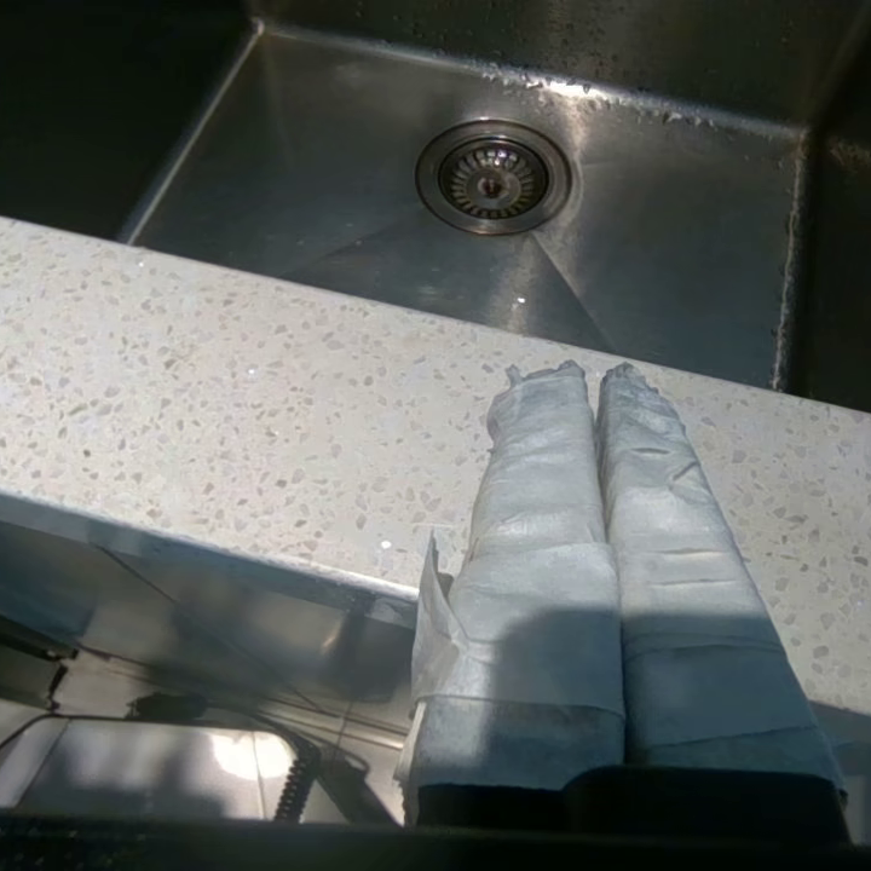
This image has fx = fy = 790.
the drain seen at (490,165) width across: 4.8 in
